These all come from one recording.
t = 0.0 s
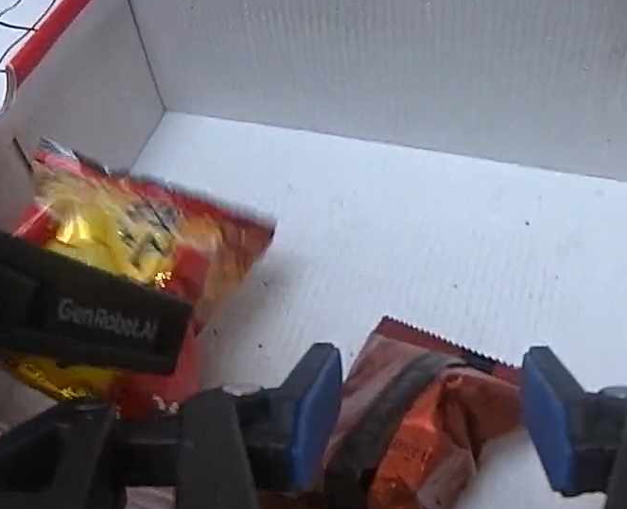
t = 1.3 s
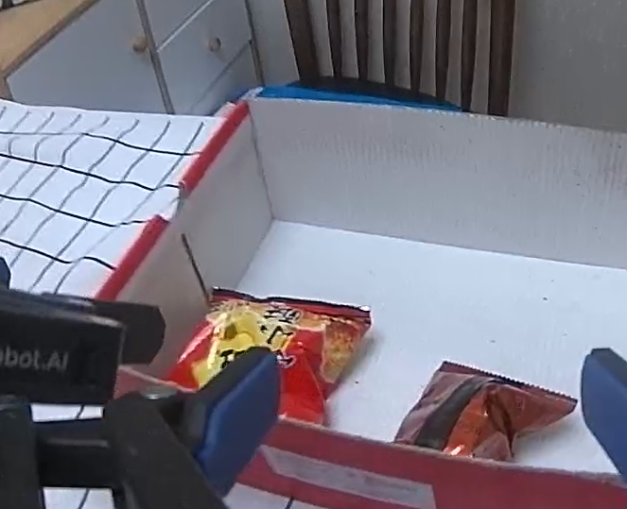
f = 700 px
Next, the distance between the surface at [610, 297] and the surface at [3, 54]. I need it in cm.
71.3

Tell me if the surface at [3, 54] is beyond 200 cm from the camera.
No

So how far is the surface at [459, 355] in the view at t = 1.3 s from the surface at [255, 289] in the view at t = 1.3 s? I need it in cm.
14.6

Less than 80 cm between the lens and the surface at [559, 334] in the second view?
Yes

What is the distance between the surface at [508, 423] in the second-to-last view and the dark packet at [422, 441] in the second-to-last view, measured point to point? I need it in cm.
3.9

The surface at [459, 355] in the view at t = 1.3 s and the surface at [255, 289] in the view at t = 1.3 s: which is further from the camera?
surface at [255, 289] in the view at t = 1.3 s

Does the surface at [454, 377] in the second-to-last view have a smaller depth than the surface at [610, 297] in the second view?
Yes

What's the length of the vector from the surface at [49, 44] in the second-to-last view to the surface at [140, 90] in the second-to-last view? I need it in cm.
8.1

